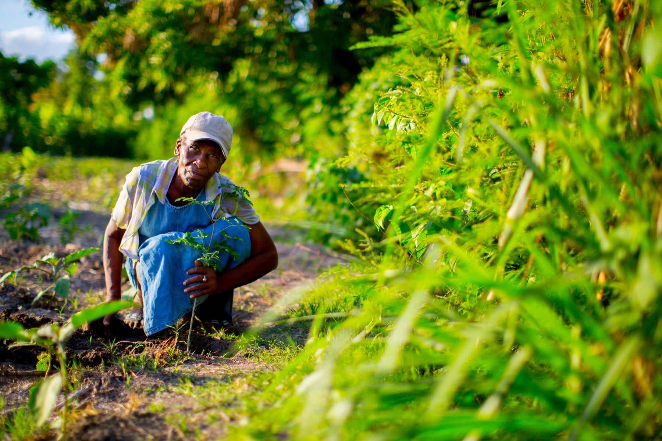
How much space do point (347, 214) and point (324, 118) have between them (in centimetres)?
223

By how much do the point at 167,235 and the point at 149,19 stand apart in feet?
15.4

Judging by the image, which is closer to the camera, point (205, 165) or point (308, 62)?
point (205, 165)

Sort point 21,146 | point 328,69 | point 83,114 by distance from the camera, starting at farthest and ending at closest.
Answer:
point 21,146 > point 83,114 > point 328,69

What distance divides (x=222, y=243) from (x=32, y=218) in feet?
7.29

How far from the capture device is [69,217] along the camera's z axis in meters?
3.55

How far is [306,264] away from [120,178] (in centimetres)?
655

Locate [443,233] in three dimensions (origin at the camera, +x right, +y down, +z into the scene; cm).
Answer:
(42, 5, 162)

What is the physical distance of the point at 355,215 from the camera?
3.88 metres

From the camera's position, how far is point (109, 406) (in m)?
1.42

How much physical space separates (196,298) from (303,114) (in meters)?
4.56

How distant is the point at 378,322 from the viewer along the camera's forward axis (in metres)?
1.48

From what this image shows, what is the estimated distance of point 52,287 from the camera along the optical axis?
2.64m

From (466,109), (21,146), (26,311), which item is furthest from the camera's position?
(21,146)

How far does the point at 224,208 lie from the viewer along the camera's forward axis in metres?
2.21

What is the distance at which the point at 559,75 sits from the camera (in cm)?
156

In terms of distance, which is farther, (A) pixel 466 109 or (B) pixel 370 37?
(B) pixel 370 37

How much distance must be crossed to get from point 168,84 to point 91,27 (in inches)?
49.9

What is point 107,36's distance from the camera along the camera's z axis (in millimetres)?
5965

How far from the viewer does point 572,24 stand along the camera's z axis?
1242 millimetres

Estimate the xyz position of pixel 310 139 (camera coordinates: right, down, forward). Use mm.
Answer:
(-265, -1071, 5766)

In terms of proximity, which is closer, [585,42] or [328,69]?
[585,42]

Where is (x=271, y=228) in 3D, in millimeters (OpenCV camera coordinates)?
(-723, 100, 5281)
